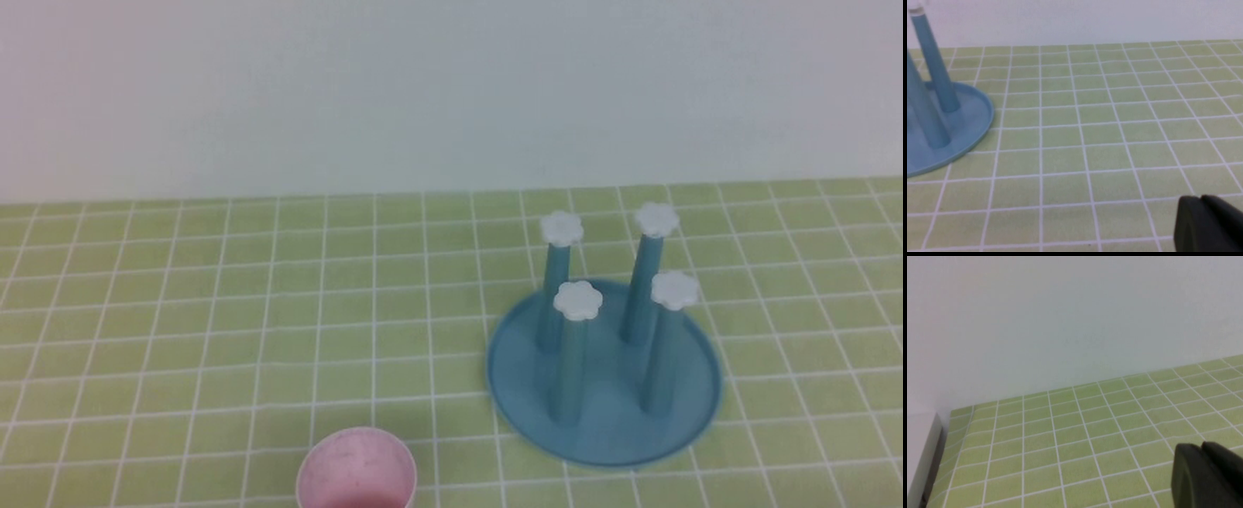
Pixel (x=1139, y=427) is how far from the camera? A rough figure will do.
431 mm.
What depth does the camera see the white ledge near (x=920, y=455) at? A rough figure will do.
448 mm.
Not the pixel distance, the real one: how far is the white ledge near (x=920, y=455) from pixel (x=956, y=296)? A rough figure will do.
230 mm.
Can you tell how far pixel (x=1059, y=443) is from the camera? A rough figure will do.
429 mm.
How far off is pixel (x=956, y=296) from whoever took this picture? A rough figure will do.
458 mm.
